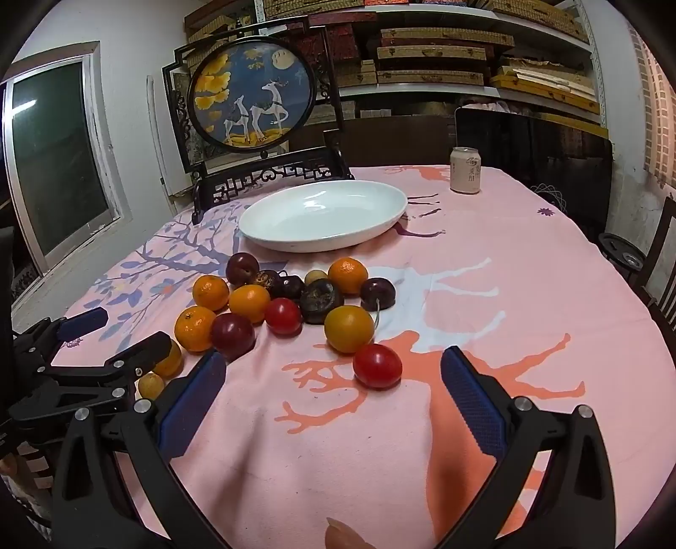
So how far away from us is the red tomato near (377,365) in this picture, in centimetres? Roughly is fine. about 16 centimetres
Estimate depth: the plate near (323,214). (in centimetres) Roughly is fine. about 43 centimetres
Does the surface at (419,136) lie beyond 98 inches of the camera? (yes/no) no
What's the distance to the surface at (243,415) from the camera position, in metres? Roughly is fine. about 0.15 metres
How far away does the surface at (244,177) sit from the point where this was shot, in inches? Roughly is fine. about 23 inches
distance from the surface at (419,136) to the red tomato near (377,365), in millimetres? about 1225 millimetres
